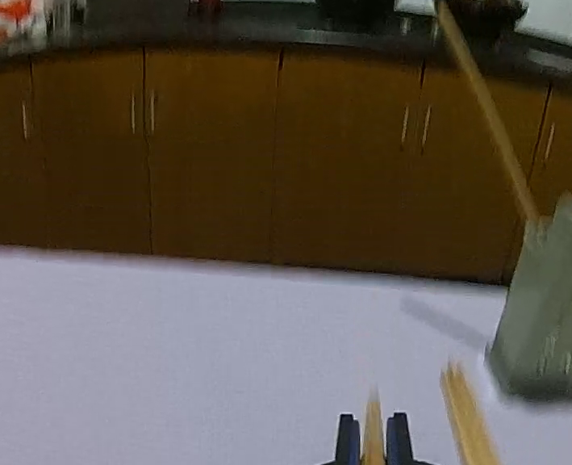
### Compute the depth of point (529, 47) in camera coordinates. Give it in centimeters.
172.7 centimeters

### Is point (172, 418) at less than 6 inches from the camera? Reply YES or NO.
NO

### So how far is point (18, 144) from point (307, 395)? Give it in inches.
58.7 inches

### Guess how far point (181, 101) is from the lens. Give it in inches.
53.6 inches

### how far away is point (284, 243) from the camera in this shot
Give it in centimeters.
154.4 centimeters

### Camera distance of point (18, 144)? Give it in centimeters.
143.0 centimeters

